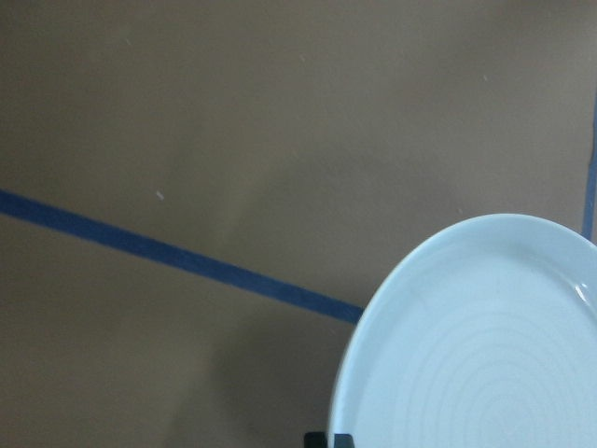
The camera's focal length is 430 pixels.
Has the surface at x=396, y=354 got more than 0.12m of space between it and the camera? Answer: yes
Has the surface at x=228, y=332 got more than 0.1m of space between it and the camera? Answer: yes
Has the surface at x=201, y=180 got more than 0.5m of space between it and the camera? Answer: no
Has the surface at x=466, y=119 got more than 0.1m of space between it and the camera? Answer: yes
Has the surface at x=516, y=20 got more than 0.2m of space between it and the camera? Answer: yes
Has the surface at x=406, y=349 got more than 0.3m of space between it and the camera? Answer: no
